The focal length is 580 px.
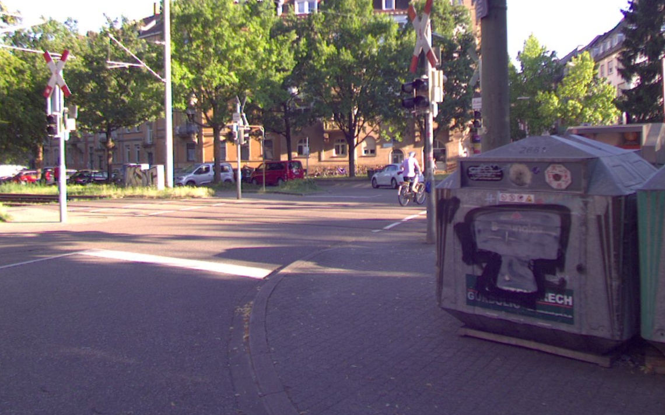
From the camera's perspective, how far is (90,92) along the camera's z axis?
41.5 m

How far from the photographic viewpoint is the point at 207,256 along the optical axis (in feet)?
32.1

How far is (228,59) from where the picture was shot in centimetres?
3146

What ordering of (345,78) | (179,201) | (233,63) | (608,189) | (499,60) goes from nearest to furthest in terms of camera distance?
(608,189) < (499,60) < (179,201) < (233,63) < (345,78)

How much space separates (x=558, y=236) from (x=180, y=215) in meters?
15.7

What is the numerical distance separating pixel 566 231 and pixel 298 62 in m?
43.4

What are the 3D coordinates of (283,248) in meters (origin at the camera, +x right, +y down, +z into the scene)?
(-0.88, 0.70, 10.61)

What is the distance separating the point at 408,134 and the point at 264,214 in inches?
1284

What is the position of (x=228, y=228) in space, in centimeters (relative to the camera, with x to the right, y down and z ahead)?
(-247, 47, 1406)

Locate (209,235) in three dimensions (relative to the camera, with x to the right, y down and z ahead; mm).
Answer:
(-2623, 572, 12620)

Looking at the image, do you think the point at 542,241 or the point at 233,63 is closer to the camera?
the point at 542,241

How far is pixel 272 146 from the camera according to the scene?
6111cm

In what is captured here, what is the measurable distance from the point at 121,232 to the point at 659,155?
11.0 metres

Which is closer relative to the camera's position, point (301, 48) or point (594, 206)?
point (594, 206)

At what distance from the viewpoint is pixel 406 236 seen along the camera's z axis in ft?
39.6

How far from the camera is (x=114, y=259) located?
9.52 metres

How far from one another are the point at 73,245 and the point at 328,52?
3459 cm

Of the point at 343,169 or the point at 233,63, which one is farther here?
the point at 343,169

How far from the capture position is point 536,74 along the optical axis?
7647 cm

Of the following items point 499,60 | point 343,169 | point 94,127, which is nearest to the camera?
point 499,60

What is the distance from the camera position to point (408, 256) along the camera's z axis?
30.6 ft

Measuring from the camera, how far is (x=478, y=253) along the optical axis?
31.3 feet

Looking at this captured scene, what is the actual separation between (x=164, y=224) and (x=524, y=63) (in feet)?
230
